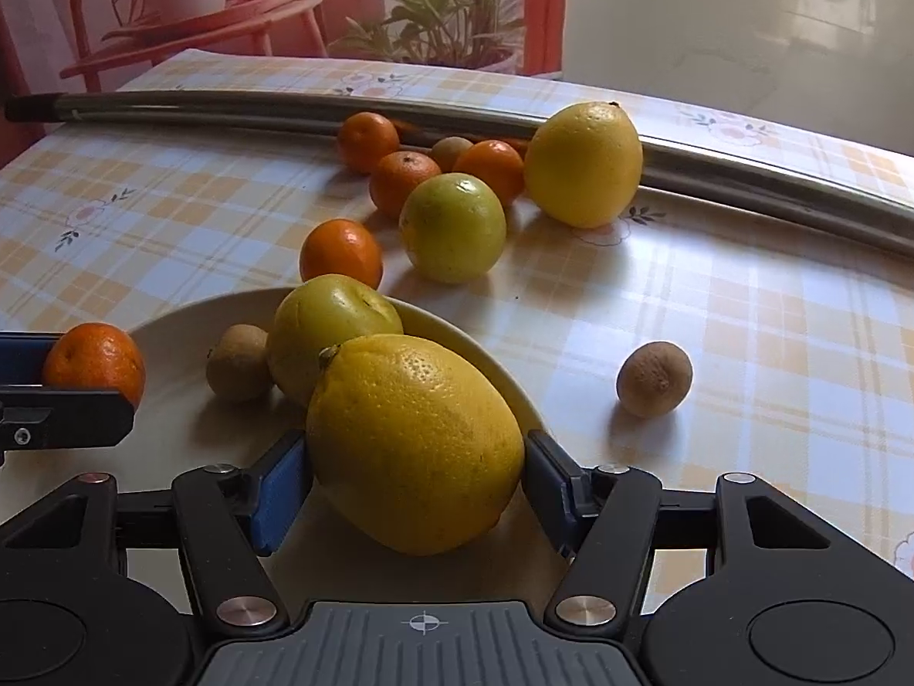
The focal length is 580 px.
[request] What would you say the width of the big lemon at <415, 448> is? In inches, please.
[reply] About 2.0 inches.
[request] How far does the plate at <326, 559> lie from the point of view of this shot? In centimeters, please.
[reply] Close to 16.8 centimeters.
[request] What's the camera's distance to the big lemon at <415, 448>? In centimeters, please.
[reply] The big lemon at <415, 448> sits about 11.9 centimeters away.
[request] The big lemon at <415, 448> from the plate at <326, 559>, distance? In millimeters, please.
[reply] Around 75 millimeters, point to point.
